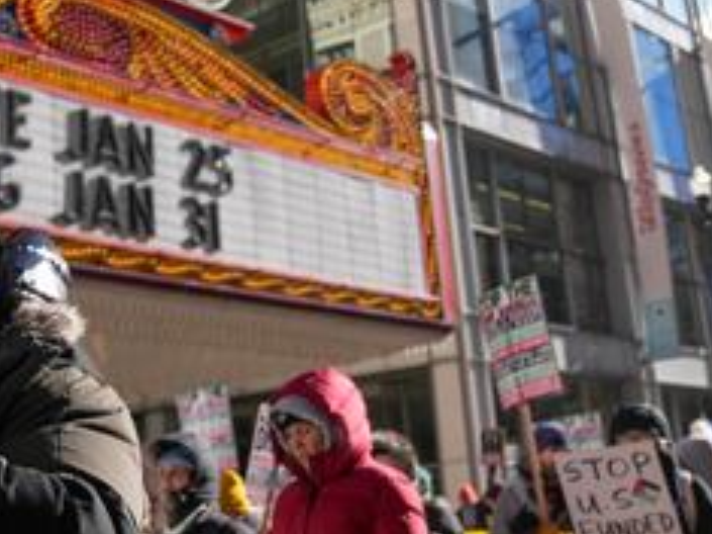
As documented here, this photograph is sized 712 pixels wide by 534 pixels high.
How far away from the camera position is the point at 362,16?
2658 cm

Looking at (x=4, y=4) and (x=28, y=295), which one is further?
(x=4, y=4)

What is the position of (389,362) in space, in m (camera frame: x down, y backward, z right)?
(1.93, -24.78, 0.61)

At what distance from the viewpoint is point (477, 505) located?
1639cm

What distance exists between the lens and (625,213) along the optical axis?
29603 mm

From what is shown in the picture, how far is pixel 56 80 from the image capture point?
11.4m

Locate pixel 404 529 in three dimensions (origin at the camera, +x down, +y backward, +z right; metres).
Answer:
(0.93, -4.38, 0.16)

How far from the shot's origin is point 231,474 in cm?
657

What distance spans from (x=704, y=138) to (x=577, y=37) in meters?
5.99

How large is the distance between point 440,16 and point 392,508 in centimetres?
2247

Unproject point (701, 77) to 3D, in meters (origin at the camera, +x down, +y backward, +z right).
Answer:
(-5.51, -35.12, 9.71)

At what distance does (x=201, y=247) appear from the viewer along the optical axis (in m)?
12.5

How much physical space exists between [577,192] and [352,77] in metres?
14.9

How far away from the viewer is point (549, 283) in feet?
89.9

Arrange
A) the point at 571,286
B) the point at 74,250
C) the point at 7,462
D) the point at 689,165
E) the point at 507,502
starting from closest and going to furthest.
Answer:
the point at 7,462
the point at 507,502
the point at 74,250
the point at 571,286
the point at 689,165

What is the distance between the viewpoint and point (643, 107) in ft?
99.1

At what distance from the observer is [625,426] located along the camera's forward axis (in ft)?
20.3

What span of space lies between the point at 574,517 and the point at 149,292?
6973 mm

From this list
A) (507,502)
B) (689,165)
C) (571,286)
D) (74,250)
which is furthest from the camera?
(689,165)

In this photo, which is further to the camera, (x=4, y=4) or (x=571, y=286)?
(x=571, y=286)

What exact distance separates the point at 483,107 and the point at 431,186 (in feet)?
35.5

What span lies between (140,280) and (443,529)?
593cm

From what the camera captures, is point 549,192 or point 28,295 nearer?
point 28,295
